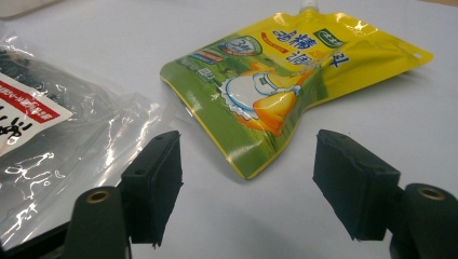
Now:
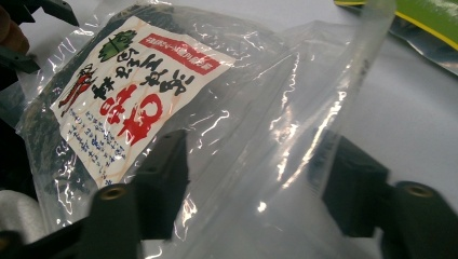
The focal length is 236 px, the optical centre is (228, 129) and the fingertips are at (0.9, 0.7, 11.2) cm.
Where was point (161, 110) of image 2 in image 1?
out of view
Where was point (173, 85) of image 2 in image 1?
[9, 130]
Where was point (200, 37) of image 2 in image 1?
[46, 92]
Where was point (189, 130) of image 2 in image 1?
[15, 167]
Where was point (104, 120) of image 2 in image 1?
out of view
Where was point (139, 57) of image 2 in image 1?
out of view
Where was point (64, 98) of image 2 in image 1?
out of view
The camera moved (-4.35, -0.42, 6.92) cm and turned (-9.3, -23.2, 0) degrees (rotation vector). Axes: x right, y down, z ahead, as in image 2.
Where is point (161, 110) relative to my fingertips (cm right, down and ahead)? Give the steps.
Match in image 1: out of view, so can't triangulate
Depth by eye ~ 12.4 cm
Right of the camera = (x - centre x) * depth / focal length = (161 - 228) * 12.4 / 236 = -3.5 cm
Down from the camera = (y - centre y) * depth / focal length = (110 - 129) * 12.4 / 236 = -1.0 cm
From the fingertips = (right, down, depth) - fingertips = (-3.5, -1.0, 12.4) - (0.9, 0.7, 11.2) = (-4.4, -1.7, 1.2) cm
Between the fingers? no
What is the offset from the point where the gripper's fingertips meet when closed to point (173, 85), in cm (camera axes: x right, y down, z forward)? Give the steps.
Match in image 1: (9, 130)
Lens distortion: small
Without the rotation = (9, 130) rotated by (9.3, 23.2, 0) degrees = (142, 95)
Shift in x = 142 - 173 = -31 px
Pixels from centre = 142 - 228 = -86 px
Depth = (focal length * move right - pixels from centre * move ahead) / shift = (236 * (-4.35) - (-86) * 6.92) / (-31) = (-1026.6 - (-595.12)) / (-31) = -431.48 / (-31) = 13.9 cm
Right of the camera = (x - centre x) * depth / focal length = (173 - 228) * 13.9 / 236 = -3.2 cm
Down from the camera = (y - centre y) * depth / focal length = (85 - 129) * 13.9 / 236 = -2.6 cm
From the fingertips = (right, down, depth) - fingertips = (-3.2, -2.6, 13.9) - (0.9, 0.7, 11.2) = (-4.1, -3.3, 2.7) cm
Between the fingers? no
